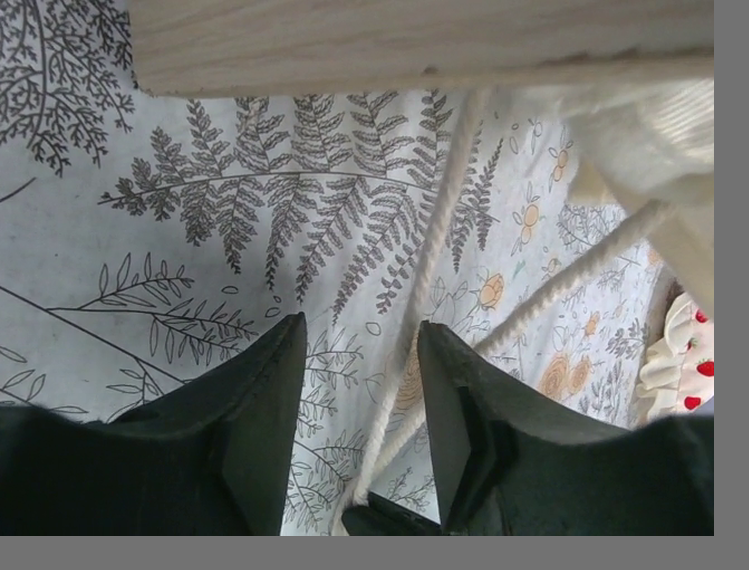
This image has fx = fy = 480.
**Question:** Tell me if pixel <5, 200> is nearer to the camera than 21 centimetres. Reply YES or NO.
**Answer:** YES.

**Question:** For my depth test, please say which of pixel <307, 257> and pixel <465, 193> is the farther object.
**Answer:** Pixel <465, 193> is deeper.

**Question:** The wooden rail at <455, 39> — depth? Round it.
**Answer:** Its depth is about 6 centimetres.

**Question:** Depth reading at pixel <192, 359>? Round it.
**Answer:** Approximately 14 centimetres.

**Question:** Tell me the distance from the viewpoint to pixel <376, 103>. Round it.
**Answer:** Looks like 16 centimetres.

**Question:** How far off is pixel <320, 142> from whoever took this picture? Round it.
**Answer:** Looks like 15 centimetres.

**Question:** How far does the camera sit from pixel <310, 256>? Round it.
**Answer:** Depth: 15 centimetres.

